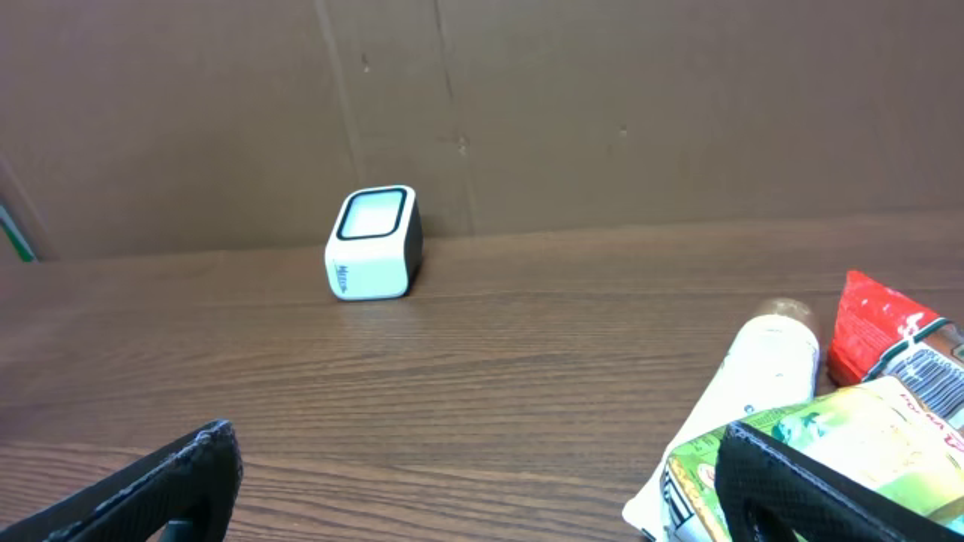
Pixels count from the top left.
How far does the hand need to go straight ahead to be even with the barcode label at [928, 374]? ~145 mm.
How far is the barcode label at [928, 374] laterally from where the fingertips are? 243 mm to the right.
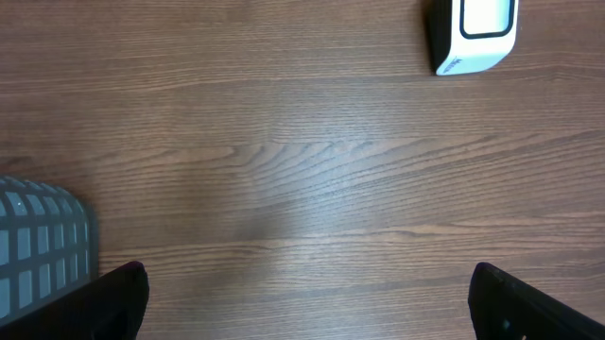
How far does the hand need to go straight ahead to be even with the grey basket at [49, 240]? ~152 mm.
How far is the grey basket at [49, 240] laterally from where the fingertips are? 235 mm to the left.
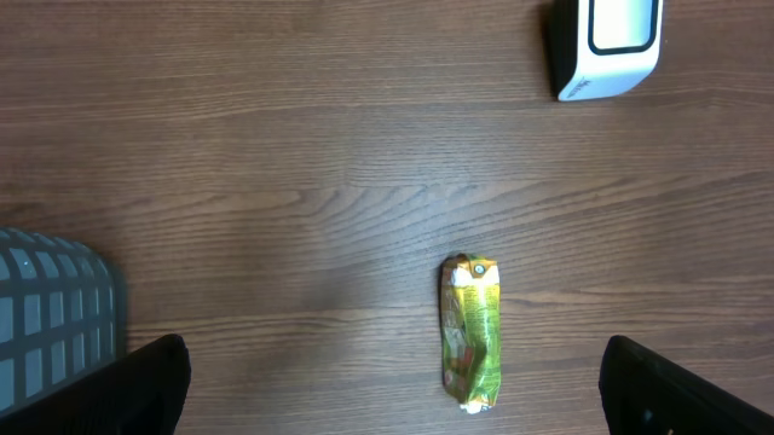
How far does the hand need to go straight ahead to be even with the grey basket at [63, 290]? ~159 mm.
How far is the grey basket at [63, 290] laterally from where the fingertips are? 236 mm to the left.
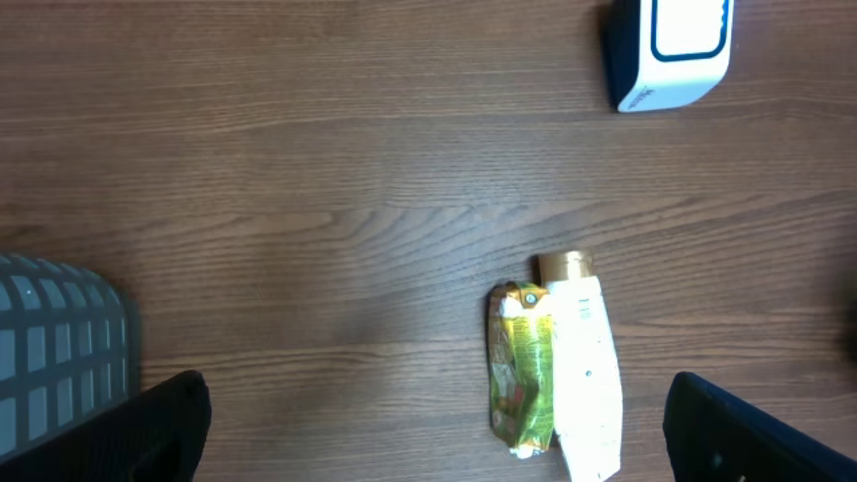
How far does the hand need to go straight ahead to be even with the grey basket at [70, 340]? ~152 mm.
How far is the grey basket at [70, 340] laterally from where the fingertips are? 234 mm to the left.
